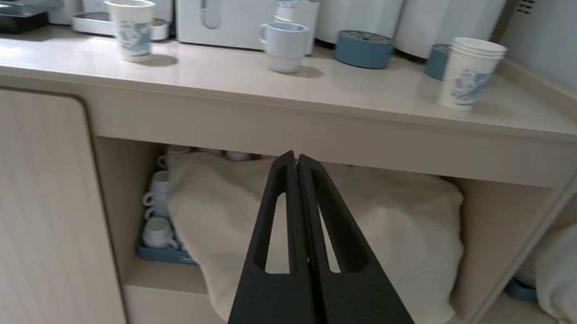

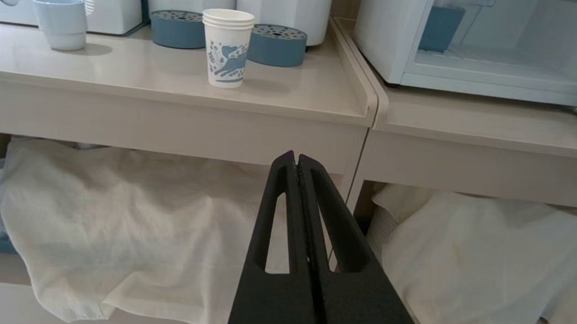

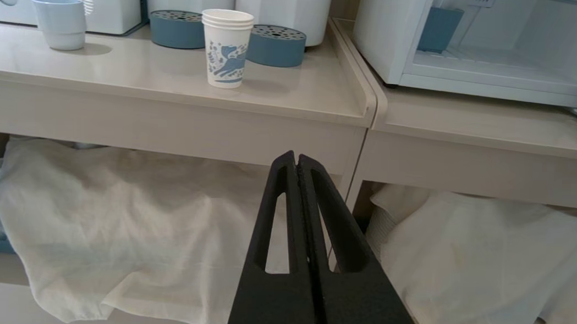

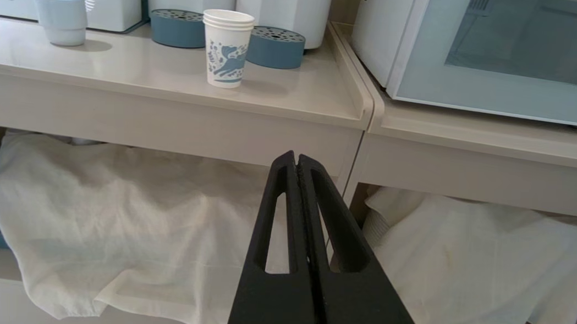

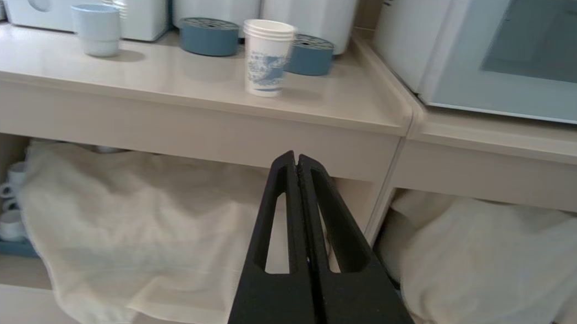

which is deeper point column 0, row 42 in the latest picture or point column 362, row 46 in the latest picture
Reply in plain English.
Point column 362, row 46 in the latest picture is more distant.
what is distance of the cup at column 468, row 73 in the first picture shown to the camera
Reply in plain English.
Looks like 22.5 in.
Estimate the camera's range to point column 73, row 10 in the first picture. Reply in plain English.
29.3 in or so.
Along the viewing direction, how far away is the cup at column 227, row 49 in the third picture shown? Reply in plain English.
The camera is 20.0 in from the cup at column 227, row 49 in the third picture shown.
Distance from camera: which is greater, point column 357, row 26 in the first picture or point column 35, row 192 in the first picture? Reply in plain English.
Point column 357, row 26 in the first picture sits farther back.
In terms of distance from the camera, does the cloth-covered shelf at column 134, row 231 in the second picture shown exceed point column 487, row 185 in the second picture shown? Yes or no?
Yes
